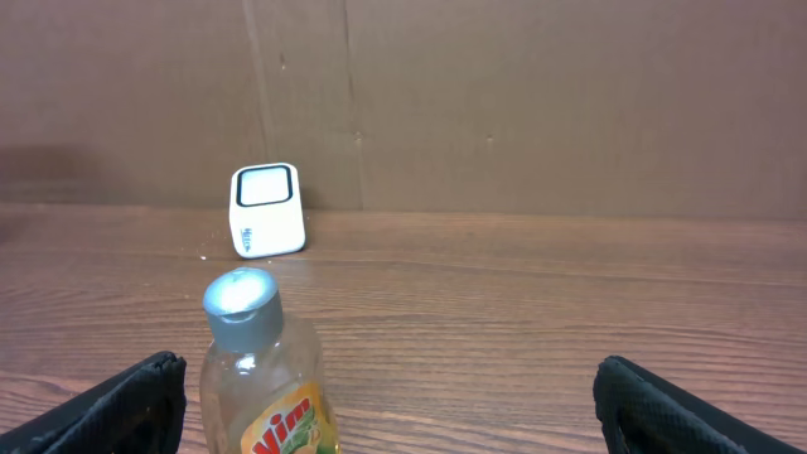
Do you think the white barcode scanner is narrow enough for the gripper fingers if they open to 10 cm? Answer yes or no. Yes.
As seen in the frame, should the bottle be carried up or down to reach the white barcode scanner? Up.
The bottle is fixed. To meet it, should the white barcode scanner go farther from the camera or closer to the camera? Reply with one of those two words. Closer.
